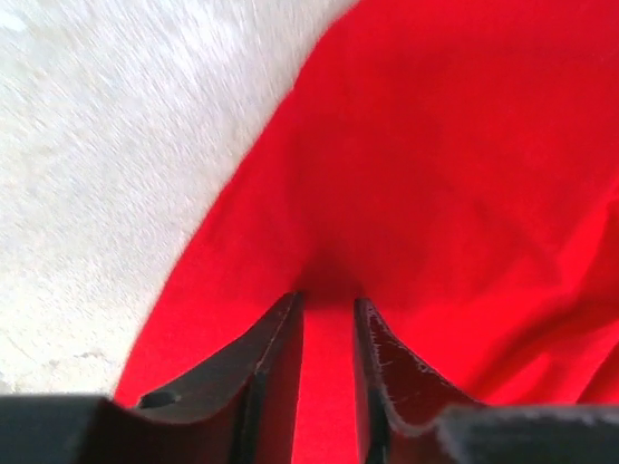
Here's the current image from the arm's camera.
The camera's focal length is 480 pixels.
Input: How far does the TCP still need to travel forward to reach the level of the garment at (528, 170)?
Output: approx. 0.8 cm
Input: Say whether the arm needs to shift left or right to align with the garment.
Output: right
